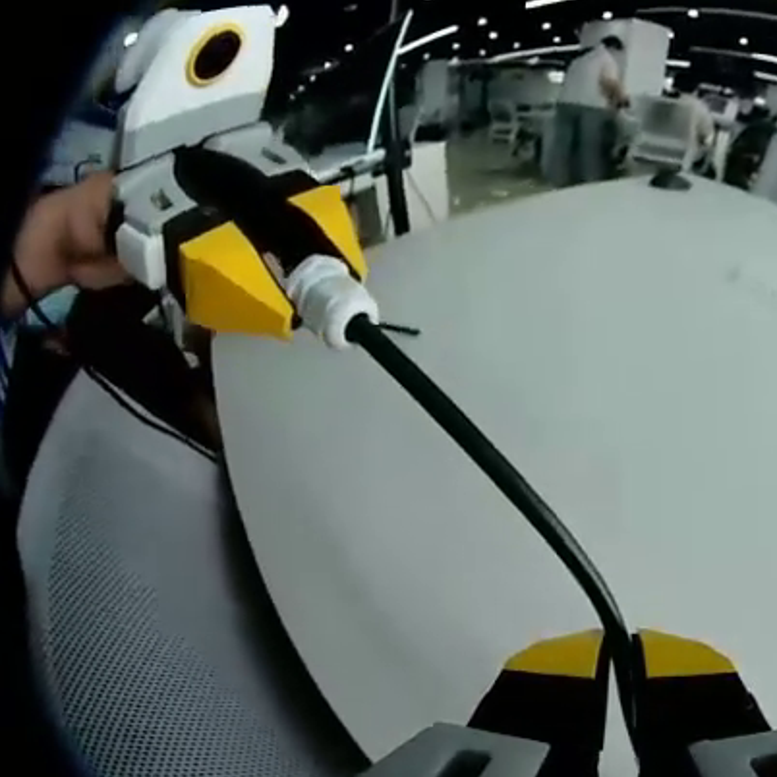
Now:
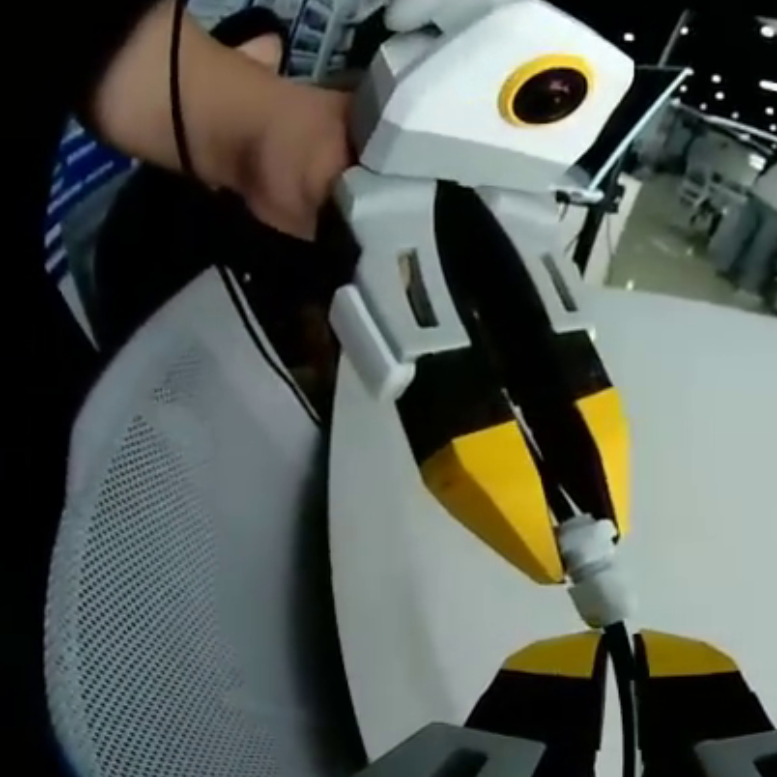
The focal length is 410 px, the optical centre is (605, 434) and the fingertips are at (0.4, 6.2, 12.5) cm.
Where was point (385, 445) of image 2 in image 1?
[266, 424]
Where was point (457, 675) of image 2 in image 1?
[402, 617]
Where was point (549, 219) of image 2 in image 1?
[262, 132]
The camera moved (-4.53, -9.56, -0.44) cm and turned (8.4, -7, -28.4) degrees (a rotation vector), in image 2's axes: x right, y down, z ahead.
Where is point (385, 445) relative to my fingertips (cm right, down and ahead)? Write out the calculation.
Match in image 1: (266, 424)
Lens distortion: too large to triangulate
Estimated depth: about 29.9 cm
Right of the camera: about -17.9 cm
Down from the camera: about 0.9 cm
Offset = (right, down, depth) - fingertips = (-17.9, 0.9, 29.9) - (0.4, 6.2, 12.5) = (-18.3, -5.3, 17.4) cm
If I closed now, would that point be between the fingertips? no
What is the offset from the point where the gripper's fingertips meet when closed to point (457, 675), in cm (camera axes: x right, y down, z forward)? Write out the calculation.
Match in image 1: (402, 617)
Lens distortion: too large to triangulate
Estimated depth: about 20.4 cm
Right of the camera: about -8.9 cm
Down from the camera: about 14.5 cm
Offset = (right, down, depth) - fingertips = (-8.9, 14.5, 20.4) - (0.4, 6.2, 12.5) = (-9.3, 8.3, 7.9) cm
If I closed now, would that point be between the fingertips? no
